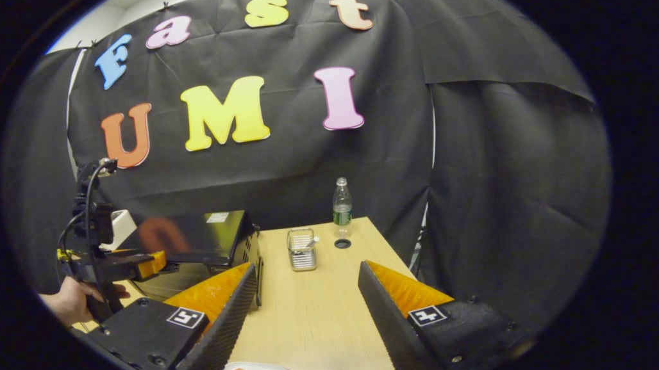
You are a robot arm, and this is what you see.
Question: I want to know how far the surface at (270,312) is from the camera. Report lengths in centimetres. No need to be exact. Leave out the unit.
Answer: 38

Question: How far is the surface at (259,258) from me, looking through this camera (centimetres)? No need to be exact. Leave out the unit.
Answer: 52

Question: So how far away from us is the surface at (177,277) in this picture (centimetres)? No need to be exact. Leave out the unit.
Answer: 29

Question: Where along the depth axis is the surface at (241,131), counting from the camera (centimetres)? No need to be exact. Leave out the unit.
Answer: 73

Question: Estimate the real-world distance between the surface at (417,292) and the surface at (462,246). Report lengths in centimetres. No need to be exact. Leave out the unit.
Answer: 90

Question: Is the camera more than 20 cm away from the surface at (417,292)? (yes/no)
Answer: no

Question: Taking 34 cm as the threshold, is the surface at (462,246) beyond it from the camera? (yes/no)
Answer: yes

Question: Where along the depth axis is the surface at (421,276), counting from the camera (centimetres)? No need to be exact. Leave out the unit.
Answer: 107

